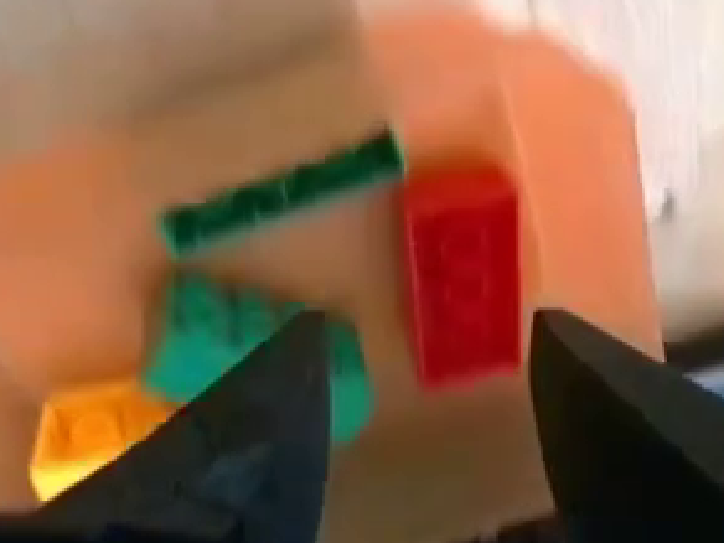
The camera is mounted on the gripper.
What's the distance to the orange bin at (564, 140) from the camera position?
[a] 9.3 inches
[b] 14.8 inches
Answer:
a
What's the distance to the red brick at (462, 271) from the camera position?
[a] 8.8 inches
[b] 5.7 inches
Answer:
a
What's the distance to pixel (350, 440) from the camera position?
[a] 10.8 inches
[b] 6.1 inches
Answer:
a
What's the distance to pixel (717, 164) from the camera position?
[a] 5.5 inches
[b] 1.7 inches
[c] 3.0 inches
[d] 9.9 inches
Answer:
d
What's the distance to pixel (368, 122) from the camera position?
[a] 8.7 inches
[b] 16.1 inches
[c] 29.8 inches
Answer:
a
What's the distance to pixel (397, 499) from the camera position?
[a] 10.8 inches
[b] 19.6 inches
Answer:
a
